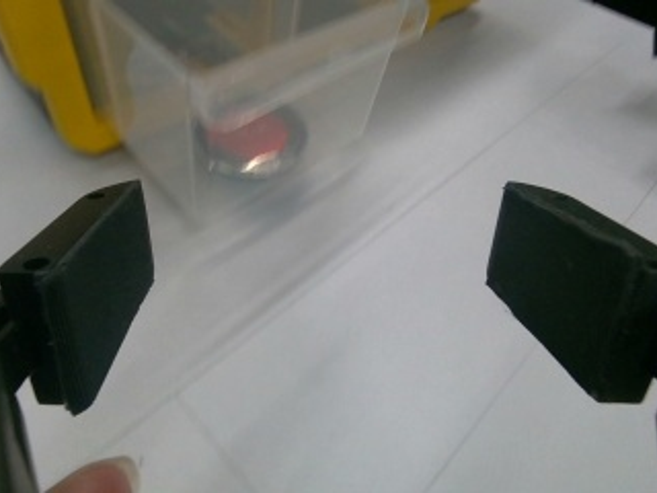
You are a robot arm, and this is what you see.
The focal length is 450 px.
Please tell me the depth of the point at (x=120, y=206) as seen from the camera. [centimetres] ~8.7 cm
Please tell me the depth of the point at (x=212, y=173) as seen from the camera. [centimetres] ~19.3 cm
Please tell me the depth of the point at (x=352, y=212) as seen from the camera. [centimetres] ~25.2 cm
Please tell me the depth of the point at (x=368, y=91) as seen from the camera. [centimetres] ~24.0 cm
